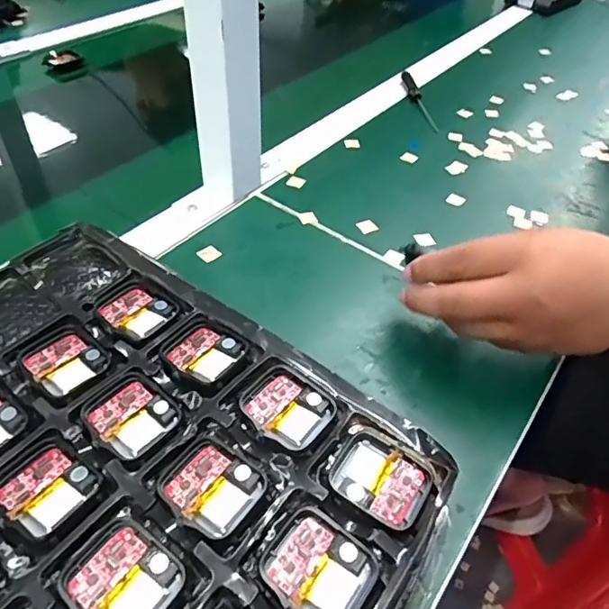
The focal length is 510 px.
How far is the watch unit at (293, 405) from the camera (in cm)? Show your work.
Endpoints: (253, 384), (319, 435)
Actual span ≈ 4.2 cm
Span in pixels = √((319 - 253)² + (435 - 384)²) = 83 px
Distance from the camera = focal length × actual span / span in pixels = 510 × 4.2 / 83 = 25.8 cm
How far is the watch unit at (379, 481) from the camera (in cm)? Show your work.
Endpoints: (341, 453), (421, 507)
Actual span ≈ 4.5 cm
Span in pixels = √((421 - 341)² + (507 - 453)²) = 97 px
Distance from the camera = focal length × actual span / span in pixels = 510 × 4.5 / 97 = 23.7 cm
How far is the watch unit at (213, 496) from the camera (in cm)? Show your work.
Endpoints: (178, 461), (246, 516)
Actual span ≈ 3.9 cm
Span in pixels = √((246 - 178)² + (516 - 461)²) = 87 px
Distance from the camera = focal length × actual span / span in pixels = 510 × 3.9 / 87 = 22.9 cm
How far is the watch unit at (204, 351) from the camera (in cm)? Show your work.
Endpoints: (187, 375), (229, 335)
Actual span ≈ 3.3 cm
Span in pixels = √((229 - 187)² + (375 - 335)²) = 58 px
Distance from the camera = focal length × actual span / span in pixels = 510 × 3.3 / 58 = 29.0 cm
